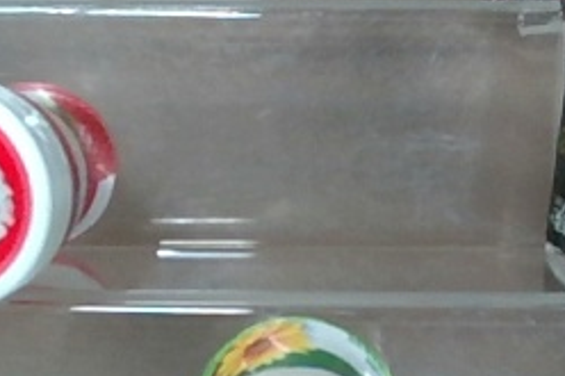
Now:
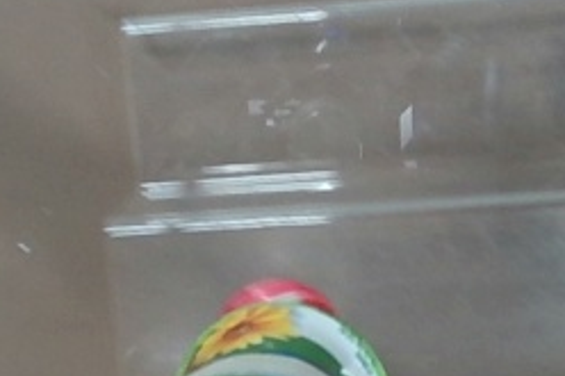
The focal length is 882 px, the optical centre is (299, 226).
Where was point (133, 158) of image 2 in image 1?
out of view
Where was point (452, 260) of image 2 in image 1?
[265, 86]
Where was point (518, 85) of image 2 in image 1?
out of view
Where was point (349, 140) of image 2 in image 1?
out of view
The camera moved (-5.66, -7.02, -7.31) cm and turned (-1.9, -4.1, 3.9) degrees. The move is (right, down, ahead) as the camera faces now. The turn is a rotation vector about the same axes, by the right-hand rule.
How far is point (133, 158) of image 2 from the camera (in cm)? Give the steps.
Same point in image 1: out of view, so can't triangulate
Estimated depth ≈ 43.1 cm
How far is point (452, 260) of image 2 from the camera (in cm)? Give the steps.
Same point in image 1: (265, 86)
Lens distortion: small
With the camera's turn undone = (265, 86) rotated by (1.9, 4.1, -3.9) degrees = (318, 56)
Disparity in y = 56 - 260 = -204 px
Pixels from centre = 56 - 226 = -170 px
Depth = (focal length * move down - pixels from centre * move ahead) / disparity = (882 * (-7.02) - (-170) * (-7.31)) / (-204) = (-6191.64 - 1242.7) / (-204) = -7434.34 / (-204) = 36.4 cm
